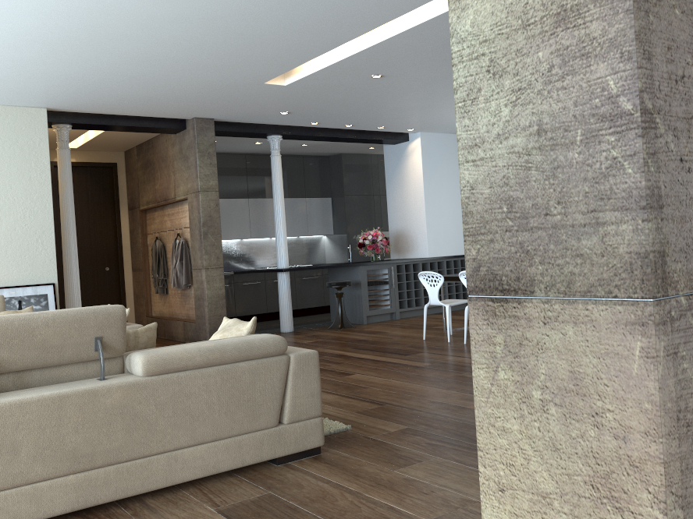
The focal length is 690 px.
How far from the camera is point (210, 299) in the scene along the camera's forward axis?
29.8 ft

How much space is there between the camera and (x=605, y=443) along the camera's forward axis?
56.2 inches

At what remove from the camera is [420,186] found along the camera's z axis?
11.3 metres

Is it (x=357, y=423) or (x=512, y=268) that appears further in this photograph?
(x=357, y=423)

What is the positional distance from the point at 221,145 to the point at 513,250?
10240 millimetres

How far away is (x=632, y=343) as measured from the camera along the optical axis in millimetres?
1359

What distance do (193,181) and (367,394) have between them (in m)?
4.78

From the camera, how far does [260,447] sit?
12.1 feet

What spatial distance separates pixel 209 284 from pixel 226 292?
2.62 meters

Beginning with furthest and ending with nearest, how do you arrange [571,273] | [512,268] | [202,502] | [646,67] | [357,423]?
[357,423], [202,502], [512,268], [571,273], [646,67]

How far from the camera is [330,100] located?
333 inches

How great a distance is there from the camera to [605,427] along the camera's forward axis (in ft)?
4.67

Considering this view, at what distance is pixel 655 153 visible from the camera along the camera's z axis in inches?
52.6

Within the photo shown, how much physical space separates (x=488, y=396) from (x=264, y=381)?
2.19m

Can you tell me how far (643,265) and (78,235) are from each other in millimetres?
10865

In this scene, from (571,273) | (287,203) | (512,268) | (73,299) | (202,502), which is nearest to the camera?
(571,273)

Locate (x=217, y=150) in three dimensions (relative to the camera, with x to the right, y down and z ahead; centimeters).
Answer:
(-220, -187, 1183)

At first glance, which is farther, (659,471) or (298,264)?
(298,264)

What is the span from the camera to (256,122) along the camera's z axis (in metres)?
9.63

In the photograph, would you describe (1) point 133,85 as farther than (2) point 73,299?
No

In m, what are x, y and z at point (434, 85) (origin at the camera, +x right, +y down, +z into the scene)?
(1.02, -2.03, 8.00)

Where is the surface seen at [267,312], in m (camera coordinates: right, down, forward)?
(-1.38, 0.93, 12.11)

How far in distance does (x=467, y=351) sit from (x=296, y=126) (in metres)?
4.66
